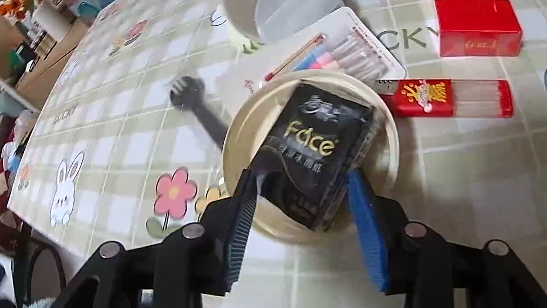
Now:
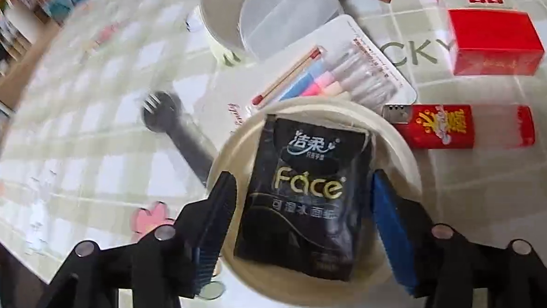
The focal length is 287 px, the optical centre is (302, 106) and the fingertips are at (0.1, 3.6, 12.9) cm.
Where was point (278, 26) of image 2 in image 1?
[287, 17]
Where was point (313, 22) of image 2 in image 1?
[318, 14]
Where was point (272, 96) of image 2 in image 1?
[281, 73]
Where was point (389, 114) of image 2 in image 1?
[378, 86]
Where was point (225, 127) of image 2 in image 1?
[241, 100]
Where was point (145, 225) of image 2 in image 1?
[167, 188]
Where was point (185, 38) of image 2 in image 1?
[210, 32]
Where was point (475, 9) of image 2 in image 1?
out of view
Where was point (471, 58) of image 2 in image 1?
[452, 39]
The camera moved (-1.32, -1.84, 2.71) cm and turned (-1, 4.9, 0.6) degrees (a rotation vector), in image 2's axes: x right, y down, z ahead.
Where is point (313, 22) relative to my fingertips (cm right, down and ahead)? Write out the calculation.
Same point in image 1: (318, 14)
Lens distortion: small
With the camera's turn undone = (318, 14) rotated by (1, -4.9, -0.6) degrees = (292, 8)
Parallax in x = 292 - 313 = -21 px
Pixels from centre = 292 - 302 = -10 px
Depth = (focal length · move right - pixels from centre · move ahead) / parallax = (287 · (-1.32) - (-10) · 2.71) / (-21) = (-378.84 - (-27.1)) / (-21) = -351.74 / (-21) = 16.7 cm
Right of the camera ≈ 0.7 cm
Down from the camera ≈ -5.1 cm
From the fingertips = (right, down, depth) - fingertips = (0.7, -5.1, 16.7) - (0.1, 3.6, 12.9) = (0.6, -8.7, 3.8) cm
Between the fingers? no
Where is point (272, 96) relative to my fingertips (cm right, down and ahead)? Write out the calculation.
Same point in image 1: (281, 73)
Lens distortion: small
With the camera's turn undone = (281, 73) rotated by (1, -4.9, -0.6) degrees = (256, 68)
Parallax in y = 68 - 96 = -28 px
Pixels from centre = 68 - 106 = -38 px
Depth = (focal length · move down - pixels from centre · move ahead) / parallax = (287 · (-1.84) - (-38) · 2.71) / (-28) = (-528.08 - (-102.98)) / (-28) = -425.1 / (-28) = 15.2 cm
Right of the camera = (x - centre x) · depth / focal length = (272 - 302) · 15.2 / 287 = -1.6 cm
Down from the camera = (y - centre y) · depth / focal length = (96 - 106) · 15.2 / 287 = -0.5 cm
From the fingertips = (right, down, depth) - fingertips = (-1.6, -0.5, 15.2) - (0.1, 3.6, 12.9) = (-1.7, -4.1, 2.3) cm
Between the fingers? no
